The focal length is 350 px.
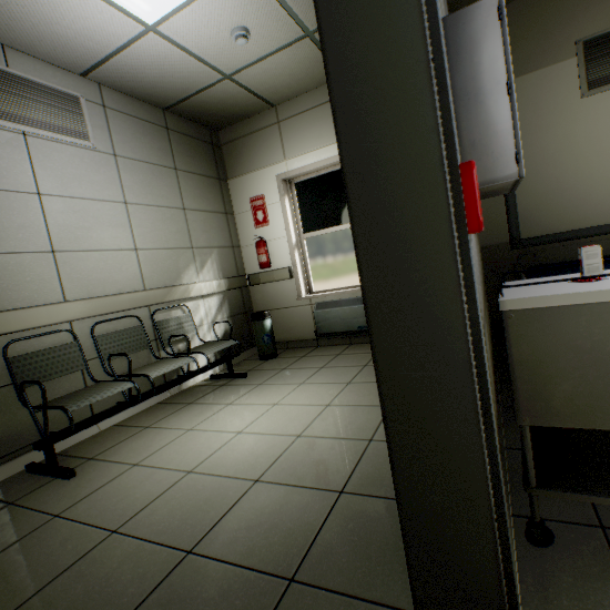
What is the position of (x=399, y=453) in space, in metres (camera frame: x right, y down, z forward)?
(0.22, 0.34, 0.81)

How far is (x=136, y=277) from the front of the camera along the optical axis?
3739 mm

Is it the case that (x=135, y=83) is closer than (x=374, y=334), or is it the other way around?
(x=374, y=334)

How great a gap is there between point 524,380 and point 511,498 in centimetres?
67

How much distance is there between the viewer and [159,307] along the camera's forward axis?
394 centimetres

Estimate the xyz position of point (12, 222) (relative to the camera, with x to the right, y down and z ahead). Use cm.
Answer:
(-229, -65, 282)

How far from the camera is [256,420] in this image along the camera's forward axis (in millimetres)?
2771

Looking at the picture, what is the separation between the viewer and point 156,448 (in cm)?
260

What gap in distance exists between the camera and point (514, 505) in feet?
4.65

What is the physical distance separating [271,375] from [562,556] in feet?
10.1

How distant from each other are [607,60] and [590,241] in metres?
1.63

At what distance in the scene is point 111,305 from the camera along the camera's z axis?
340cm

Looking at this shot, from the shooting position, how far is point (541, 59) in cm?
343

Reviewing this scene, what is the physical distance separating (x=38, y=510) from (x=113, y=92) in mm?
3842

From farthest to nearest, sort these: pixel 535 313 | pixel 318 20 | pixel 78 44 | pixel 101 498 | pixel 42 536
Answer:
pixel 78 44 → pixel 101 498 → pixel 42 536 → pixel 535 313 → pixel 318 20

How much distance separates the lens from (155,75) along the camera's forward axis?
3.63m

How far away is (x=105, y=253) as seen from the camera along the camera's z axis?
11.4 ft

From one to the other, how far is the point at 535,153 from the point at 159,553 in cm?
444

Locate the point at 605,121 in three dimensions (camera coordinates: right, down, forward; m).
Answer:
(2.81, -1.72, 3.30)

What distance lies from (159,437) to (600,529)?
2.70 metres

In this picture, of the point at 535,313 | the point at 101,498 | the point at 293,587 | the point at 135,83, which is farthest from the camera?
the point at 135,83

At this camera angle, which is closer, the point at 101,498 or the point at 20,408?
the point at 101,498

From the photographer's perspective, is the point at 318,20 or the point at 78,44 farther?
the point at 78,44
